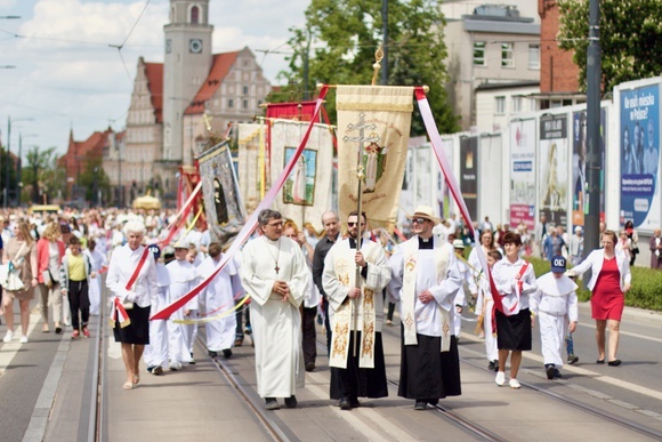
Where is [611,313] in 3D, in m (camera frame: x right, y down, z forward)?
(3.24, 1.07, 15.78)

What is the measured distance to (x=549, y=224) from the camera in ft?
123

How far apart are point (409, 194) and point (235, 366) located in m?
39.0

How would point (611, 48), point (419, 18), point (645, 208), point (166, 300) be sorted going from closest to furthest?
point (166, 300)
point (645, 208)
point (611, 48)
point (419, 18)

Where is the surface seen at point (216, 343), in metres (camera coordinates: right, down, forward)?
(-1.40, 1.49, 16.64)

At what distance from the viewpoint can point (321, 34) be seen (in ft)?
219

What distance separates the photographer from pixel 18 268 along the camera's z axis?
1915 centimetres

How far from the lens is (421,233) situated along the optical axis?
11625 millimetres

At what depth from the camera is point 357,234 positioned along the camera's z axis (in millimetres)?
11735

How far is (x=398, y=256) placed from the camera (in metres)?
11.8

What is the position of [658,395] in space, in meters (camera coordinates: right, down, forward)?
(3.11, 1.66, 13.00)

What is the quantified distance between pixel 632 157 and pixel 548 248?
10.8 feet

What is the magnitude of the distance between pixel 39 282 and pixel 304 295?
9.30 m

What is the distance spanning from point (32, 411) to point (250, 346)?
6893 mm

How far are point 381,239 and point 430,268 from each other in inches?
326

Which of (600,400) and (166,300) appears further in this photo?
(166,300)

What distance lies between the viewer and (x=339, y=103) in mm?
12851

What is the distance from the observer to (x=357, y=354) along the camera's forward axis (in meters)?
11.8

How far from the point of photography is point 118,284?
13455mm

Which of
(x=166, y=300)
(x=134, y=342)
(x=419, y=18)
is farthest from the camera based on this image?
(x=419, y=18)

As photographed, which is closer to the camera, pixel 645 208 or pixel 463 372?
pixel 463 372

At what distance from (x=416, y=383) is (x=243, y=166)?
11.1m

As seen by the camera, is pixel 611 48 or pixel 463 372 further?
pixel 611 48
